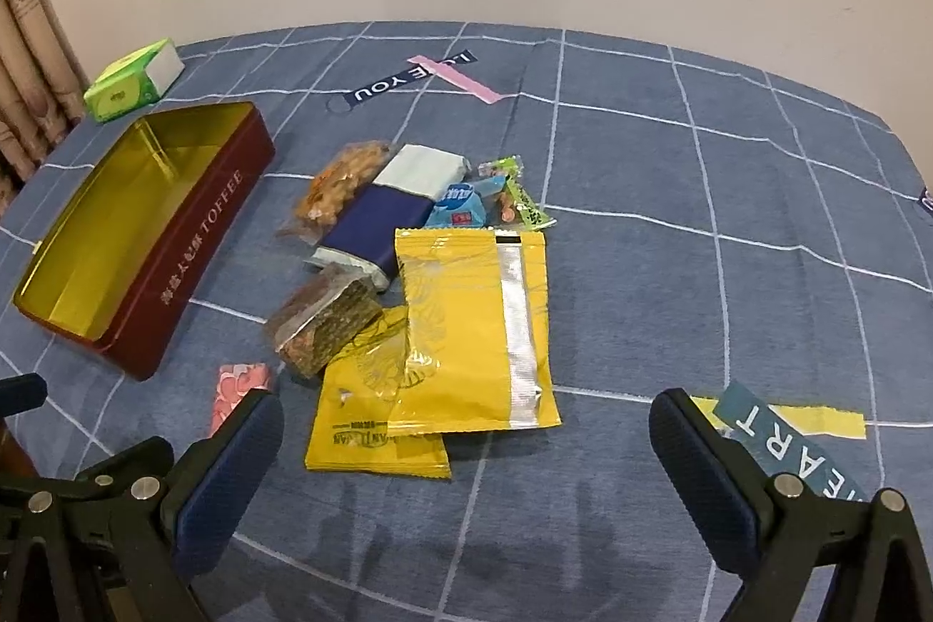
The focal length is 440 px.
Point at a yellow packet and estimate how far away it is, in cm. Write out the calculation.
Pixel: (474, 284)
Edges: (408, 331), (547, 328)
Size in pixels = √((547 − 408)² + (331 − 328)²) = 139 px
Physical size ≈ 6.0 cm
Distance from the camera = focal length × physical size ÷ size in pixels = 440 × 6.0 ÷ 139 = 19.0 cm
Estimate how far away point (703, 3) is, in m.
0.377
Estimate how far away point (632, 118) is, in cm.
34.6
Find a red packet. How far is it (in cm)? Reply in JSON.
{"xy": [236, 378], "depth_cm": 20.7}
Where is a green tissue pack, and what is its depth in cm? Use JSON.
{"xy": [137, 81], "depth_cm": 43.0}
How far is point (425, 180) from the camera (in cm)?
29.1
